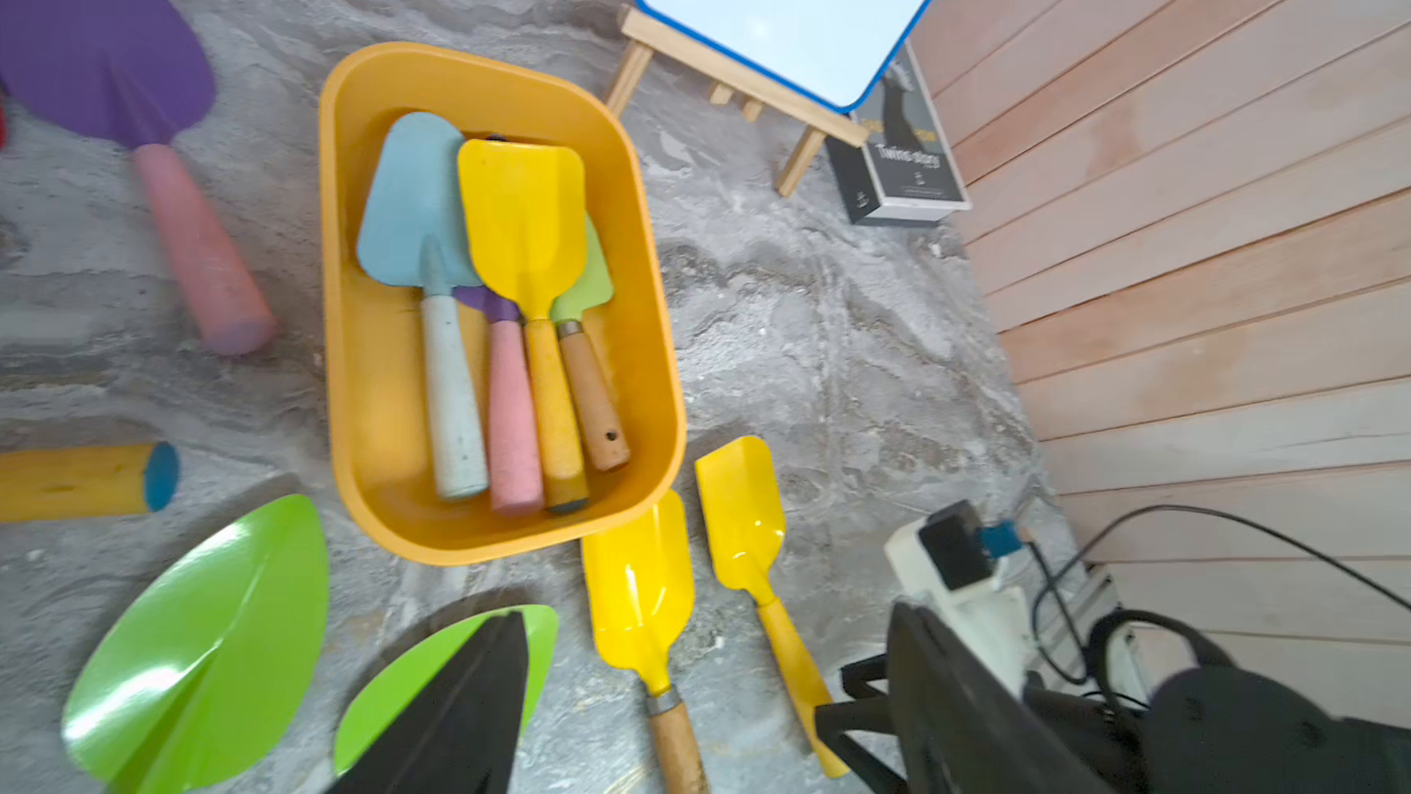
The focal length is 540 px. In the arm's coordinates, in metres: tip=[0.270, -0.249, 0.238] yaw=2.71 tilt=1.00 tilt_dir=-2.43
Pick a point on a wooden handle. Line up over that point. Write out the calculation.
Wooden handle: pixel (586, 377)
Spot straight below the gripper: (466, 594)
Gap right in the image ≈ 0.044 m
Gap up in the image ≈ 0.107 m
Image right, in the arm's axes = (cos(yaw), sin(yaw)) = (cos(2.71), sin(2.71)) = (-0.908, 0.418)
Image up, in the arm's axes = (-sin(yaw), cos(yaw)) = (-0.418, -0.908)
Move = gap right * image right + gap up * image up = 0.044 * (-0.908, 0.418) + 0.107 * (-0.418, -0.908) = (-0.085, -0.079) m
Target = tip + move = (0.270, -0.249) + (-0.085, -0.079) = (0.185, -0.328) m
Distance to move = sqrt((-0.085)^2 + (-0.079)^2) = 0.116 m
Lined up to begin with (within 0.02 m)? 0.116 >= 0.02, so no
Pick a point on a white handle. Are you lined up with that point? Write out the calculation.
White handle: pixel (453, 404)
Spot straight below the gripper: (466, 594)
Gap right in the image ≈ -0.024 m
Gap up in the image ≈ 0.084 m
Image right, in the arm's axes = (cos(yaw), sin(yaw)) = (cos(2.71), sin(2.71)) = (-0.908, 0.418)
Image up, in the arm's axes = (-sin(yaw), cos(yaw)) = (-0.418, -0.908)
Move = gap right * image right + gap up * image up = -0.024 * (-0.908, 0.418) + 0.084 * (-0.418, -0.908) = (-0.013, -0.086) m
Target = tip + move = (0.270, -0.249) + (-0.013, -0.086) = (0.257, -0.335) m
Distance to move = sqrt((-0.013)^2 + (-0.086)^2) = 0.087 m
Lined up (within 0.02 m)? 0.087 >= 0.02, so no
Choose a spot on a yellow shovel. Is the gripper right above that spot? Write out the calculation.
Yellow shovel: pixel (734, 473)
Spot straight below the gripper: (466, 594)
Gap right in the image ≈ 0.157 m
Gap up in the image ≈ 0.067 m
Image right, in the arm's axes = (cos(yaw), sin(yaw)) = (cos(2.71), sin(2.71)) = (-0.908, 0.418)
Image up, in the arm's axes = (-sin(yaw), cos(yaw)) = (-0.418, -0.908)
Move = gap right * image right + gap up * image up = 0.157 * (-0.908, 0.418) + 0.067 * (-0.418, -0.908) = (-0.171, 0.005) m
Target = tip + move = (0.270, -0.249) + (-0.171, 0.005) = (0.099, -0.244) m
Distance to move = sqrt((-0.171)^2 + 0.005^2) = 0.171 m
Lined up (within 0.02 m)? 0.171 >= 0.02, so no
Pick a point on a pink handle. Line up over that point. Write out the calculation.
Pink handle: pixel (236, 321)
Spot straight below the gripper: (466, 594)
Gap right in the image ≈ -0.115 m
Gap up in the image ≈ 0.101 m
Image right, in the arm's axes = (cos(yaw), sin(yaw)) = (cos(2.71), sin(2.71)) = (-0.908, 0.418)
Image up, in the arm's axes = (-sin(yaw), cos(yaw)) = (-0.418, -0.908)
Move = gap right * image right + gap up * image up = -0.115 * (-0.908, 0.418) + 0.101 * (-0.418, -0.908) = (0.062, -0.140) m
Target = tip + move = (0.270, -0.249) + (0.062, -0.140) = (0.332, -0.389) m
Distance to move = sqrt(0.062^2 + (-0.140)^2) = 0.153 m
Lined up to begin with (within 0.02 m)? 0.153 >= 0.02, so no
